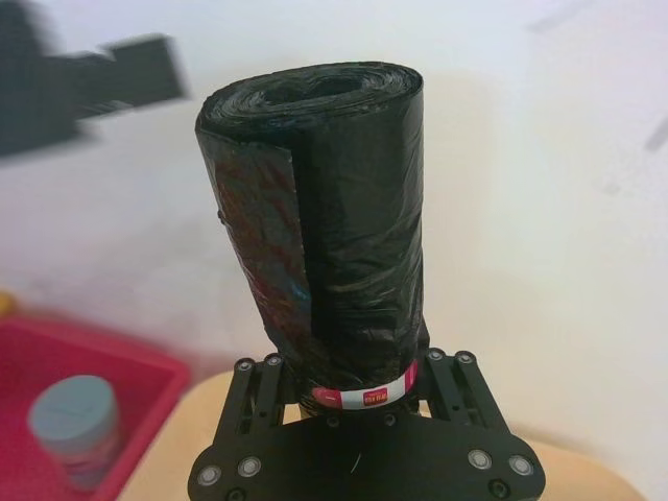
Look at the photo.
Prompt: Relative to the camera, is the red-and-white label near column 365, row 397 nearer than the point at column 565, row 238? Write 1 for yes and 0 for no.
Response: 1

Prompt: Quick one: depth of the point at column 300, row 225? (Unit: millimeters) Leave out the unit.
Response: 86

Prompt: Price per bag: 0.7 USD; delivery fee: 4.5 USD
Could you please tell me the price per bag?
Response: The price per bag is 0.7 USD.

Prompt: From where this photo was taken, how far away is the point at column 173, row 316? (Unit: millimeters) Leave out the unit.
Response: 352

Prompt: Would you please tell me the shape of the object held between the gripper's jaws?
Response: It is roughly a cylinder.

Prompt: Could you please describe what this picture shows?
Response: A black gripper holds a roll of black plastic with a red-and-white band, with a red container holding a jar-like item with a grey-blue lid blurred in the background.

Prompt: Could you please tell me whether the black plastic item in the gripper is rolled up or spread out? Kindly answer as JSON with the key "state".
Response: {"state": "rolled up"}

